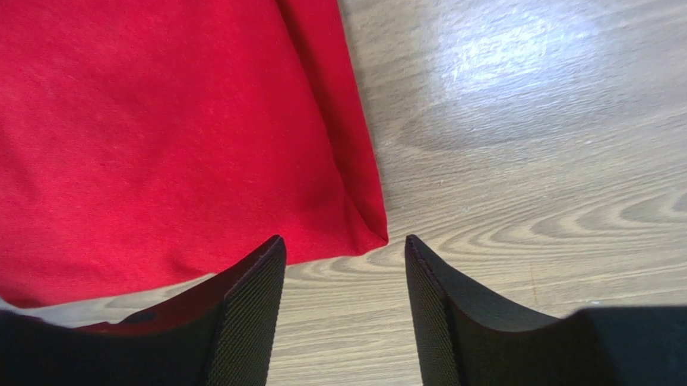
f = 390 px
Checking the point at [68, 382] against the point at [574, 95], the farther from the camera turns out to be the point at [574, 95].
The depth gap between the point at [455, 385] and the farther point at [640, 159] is 3.7in.
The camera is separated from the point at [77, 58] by 6.0in.
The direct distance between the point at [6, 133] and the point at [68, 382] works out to 7.1in.
